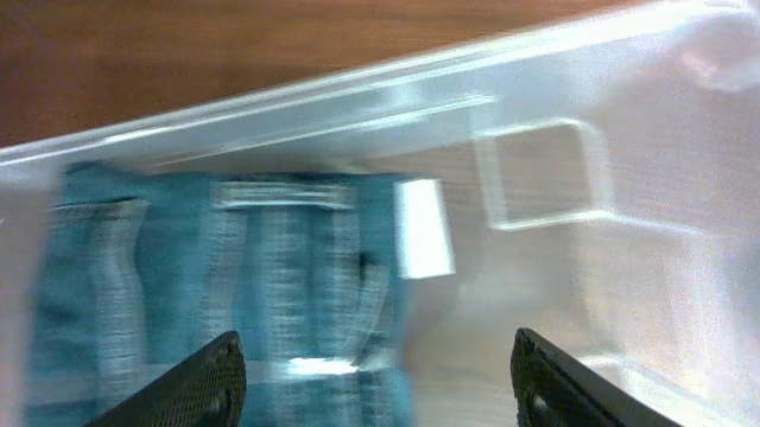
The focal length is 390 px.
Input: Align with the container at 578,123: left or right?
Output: right
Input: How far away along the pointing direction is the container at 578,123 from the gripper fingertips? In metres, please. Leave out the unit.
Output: 0.204
